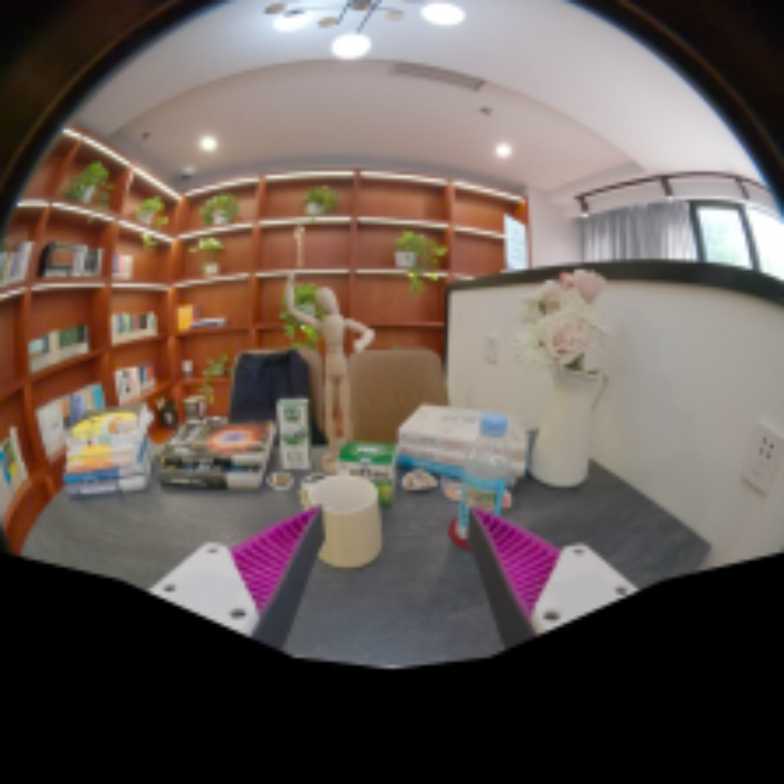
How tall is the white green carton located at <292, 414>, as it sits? Its top is 128 millimetres up.
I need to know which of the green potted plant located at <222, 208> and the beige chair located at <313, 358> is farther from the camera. The green potted plant, it's more distant.
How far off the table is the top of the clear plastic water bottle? Its top is 174 millimetres up.
